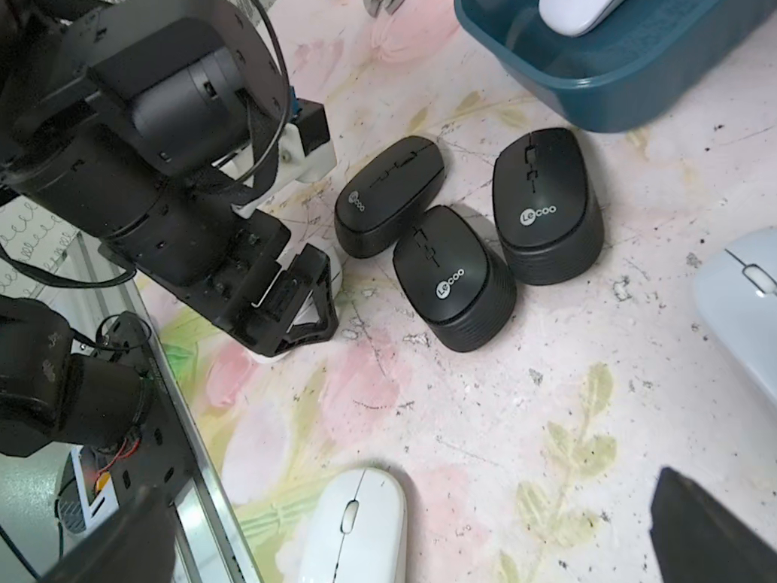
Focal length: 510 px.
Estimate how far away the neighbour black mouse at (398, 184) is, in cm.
35.6
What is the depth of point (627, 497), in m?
0.236
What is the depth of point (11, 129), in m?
0.198
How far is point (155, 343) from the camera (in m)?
0.476
